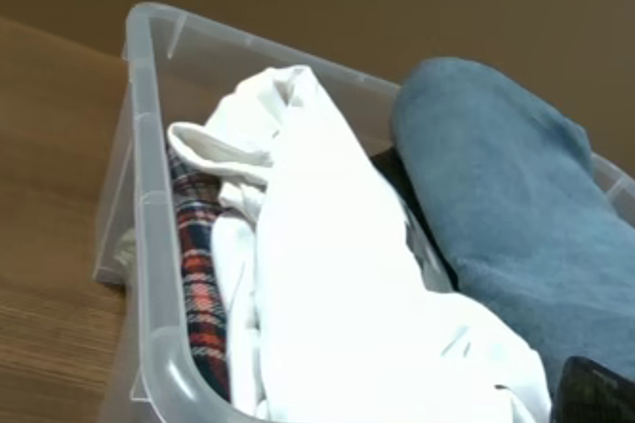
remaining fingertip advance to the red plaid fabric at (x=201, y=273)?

12.2 cm

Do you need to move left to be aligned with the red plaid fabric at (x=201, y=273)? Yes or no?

yes

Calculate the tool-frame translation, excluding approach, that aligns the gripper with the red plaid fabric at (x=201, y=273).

left 2.2 cm; down 6.6 cm

